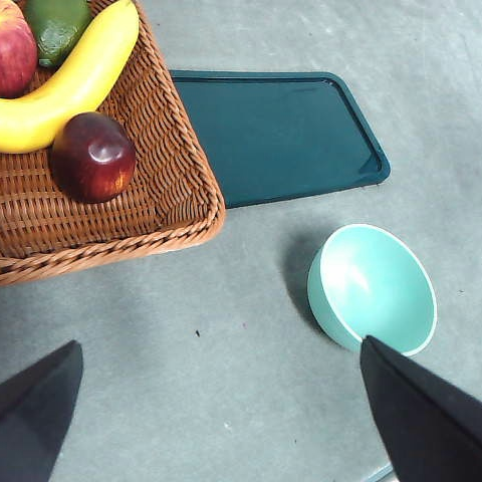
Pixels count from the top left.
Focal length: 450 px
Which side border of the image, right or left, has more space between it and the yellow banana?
right
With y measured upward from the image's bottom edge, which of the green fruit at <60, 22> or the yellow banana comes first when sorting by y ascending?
the yellow banana
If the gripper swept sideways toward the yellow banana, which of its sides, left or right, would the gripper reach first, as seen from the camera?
right
